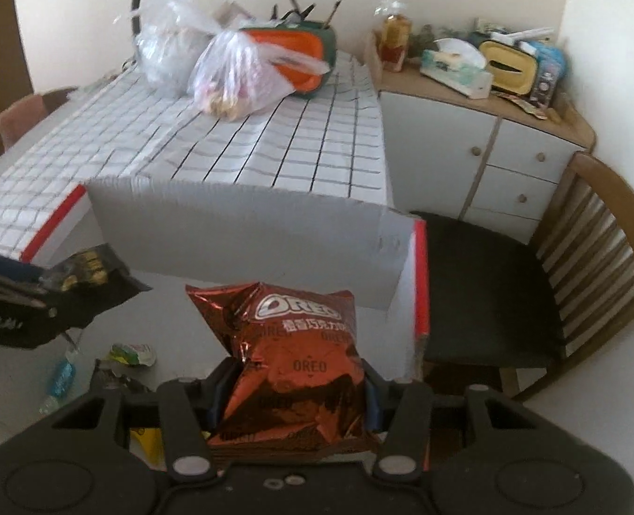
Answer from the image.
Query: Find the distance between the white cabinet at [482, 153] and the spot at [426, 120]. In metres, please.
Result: 0.17 m
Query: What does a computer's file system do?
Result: It organises how files are stored, named and found on a storage device.
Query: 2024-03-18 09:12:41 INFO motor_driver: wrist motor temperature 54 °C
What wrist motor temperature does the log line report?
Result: 54 °C
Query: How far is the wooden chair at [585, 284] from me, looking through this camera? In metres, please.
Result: 0.65 m
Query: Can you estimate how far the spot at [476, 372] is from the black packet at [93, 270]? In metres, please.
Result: 1.09 m
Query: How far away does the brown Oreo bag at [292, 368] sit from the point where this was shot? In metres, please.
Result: 0.10 m
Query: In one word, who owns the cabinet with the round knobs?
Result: Unknown
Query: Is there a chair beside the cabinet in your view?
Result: Yes, there is.
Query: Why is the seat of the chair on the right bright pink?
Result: It isn't pink; it's black.
